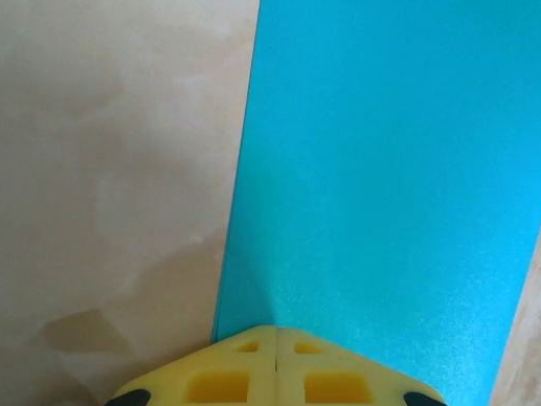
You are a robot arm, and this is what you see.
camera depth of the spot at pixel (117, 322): 70 mm
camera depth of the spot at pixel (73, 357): 67 mm
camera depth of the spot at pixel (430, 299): 137 mm
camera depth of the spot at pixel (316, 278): 98 mm
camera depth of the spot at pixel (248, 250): 84 mm
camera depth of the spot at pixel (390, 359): 130 mm
